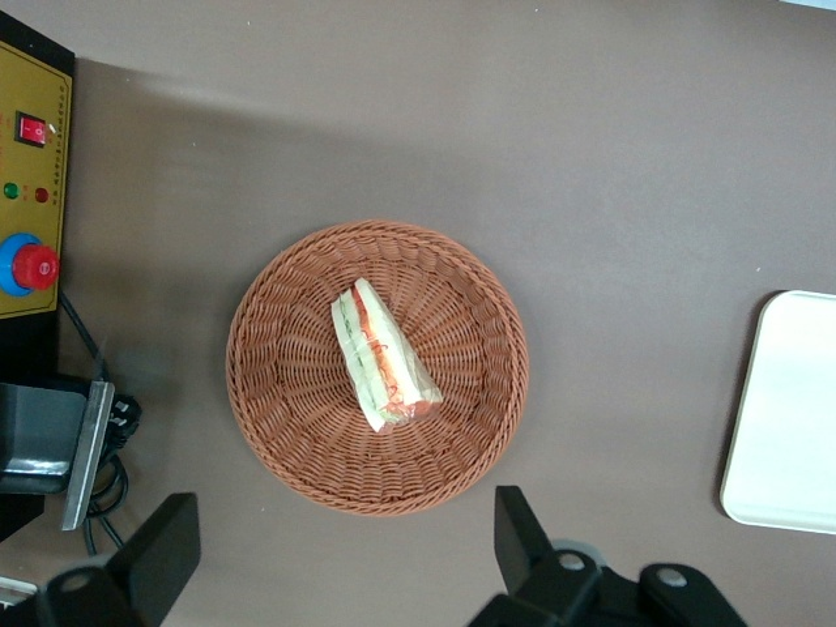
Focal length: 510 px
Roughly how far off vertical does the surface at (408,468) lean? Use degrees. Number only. 42
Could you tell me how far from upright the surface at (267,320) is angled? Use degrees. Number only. 31
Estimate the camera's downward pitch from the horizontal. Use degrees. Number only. 83
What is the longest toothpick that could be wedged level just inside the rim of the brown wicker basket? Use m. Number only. 0.274
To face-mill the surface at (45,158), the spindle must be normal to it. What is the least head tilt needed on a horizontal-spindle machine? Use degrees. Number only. 1
